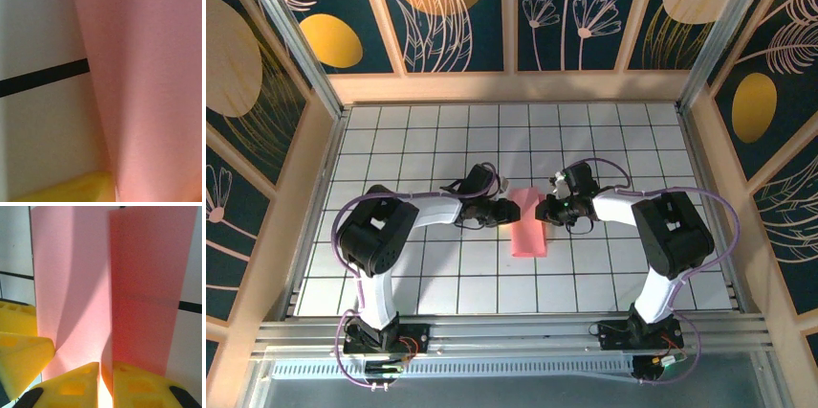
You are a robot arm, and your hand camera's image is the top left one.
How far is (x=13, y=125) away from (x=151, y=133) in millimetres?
38

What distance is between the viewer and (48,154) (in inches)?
3.36

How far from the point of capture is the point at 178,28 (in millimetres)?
81

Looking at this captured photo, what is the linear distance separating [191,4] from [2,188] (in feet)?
0.228

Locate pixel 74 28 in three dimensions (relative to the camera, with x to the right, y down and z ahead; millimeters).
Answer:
(-7, -20, 81)

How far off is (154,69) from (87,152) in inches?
1.24

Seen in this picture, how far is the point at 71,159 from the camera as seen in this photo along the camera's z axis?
0.089 metres

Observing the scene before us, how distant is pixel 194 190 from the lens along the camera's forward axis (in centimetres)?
10.0

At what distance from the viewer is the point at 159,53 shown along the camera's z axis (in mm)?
81

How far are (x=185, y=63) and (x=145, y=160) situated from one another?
1.26 inches

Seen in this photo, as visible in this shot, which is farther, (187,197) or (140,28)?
(187,197)

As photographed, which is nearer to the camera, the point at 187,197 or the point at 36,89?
the point at 36,89

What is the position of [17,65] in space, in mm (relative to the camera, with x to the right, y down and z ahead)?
(-20, -9, 76)

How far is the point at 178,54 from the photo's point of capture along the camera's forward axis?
8.3 centimetres

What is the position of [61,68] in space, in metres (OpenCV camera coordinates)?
(-0.010, -0.009, 0.082)

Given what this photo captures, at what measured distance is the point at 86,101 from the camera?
3.45 inches

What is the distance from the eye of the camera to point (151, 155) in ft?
0.301

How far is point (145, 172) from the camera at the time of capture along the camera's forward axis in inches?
3.68

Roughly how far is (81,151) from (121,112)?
1.6 cm
